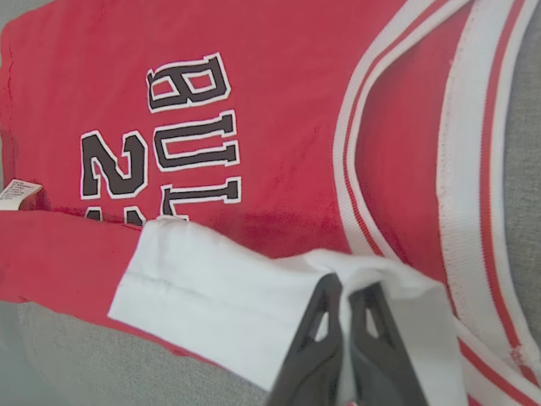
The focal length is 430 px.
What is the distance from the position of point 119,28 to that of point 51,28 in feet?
0.30

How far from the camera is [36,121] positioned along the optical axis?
36.0cm

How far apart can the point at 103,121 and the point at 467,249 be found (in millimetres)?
244

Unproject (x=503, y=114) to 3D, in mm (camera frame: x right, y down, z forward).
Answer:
(80, -31, 137)

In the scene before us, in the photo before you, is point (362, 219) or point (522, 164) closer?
point (522, 164)

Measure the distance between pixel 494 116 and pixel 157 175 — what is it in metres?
0.18

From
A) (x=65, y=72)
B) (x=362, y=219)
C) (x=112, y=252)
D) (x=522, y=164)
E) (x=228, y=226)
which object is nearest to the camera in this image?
(x=522, y=164)

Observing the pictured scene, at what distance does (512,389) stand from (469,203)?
6.4cm

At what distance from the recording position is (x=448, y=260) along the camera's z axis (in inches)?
5.73

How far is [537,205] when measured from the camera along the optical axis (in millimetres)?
128

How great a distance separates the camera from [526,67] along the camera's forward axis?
5.26 inches

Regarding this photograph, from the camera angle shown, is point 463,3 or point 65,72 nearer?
point 463,3

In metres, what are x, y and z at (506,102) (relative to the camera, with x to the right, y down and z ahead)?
(0.081, -0.035, 0.137)

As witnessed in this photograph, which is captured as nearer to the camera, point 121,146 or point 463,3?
point 463,3

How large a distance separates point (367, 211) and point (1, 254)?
320 mm

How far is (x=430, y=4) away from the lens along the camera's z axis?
15.6 cm

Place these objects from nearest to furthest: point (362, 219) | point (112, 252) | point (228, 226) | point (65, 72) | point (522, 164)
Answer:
1. point (522, 164)
2. point (362, 219)
3. point (228, 226)
4. point (112, 252)
5. point (65, 72)

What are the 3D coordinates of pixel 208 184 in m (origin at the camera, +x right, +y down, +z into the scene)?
(-0.032, -0.010, 0.230)

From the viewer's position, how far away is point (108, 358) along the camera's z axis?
0.29 m

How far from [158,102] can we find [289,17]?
97 mm

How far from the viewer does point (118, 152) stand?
0.929 feet

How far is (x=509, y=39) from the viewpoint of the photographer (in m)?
0.14

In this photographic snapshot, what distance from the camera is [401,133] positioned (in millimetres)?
160
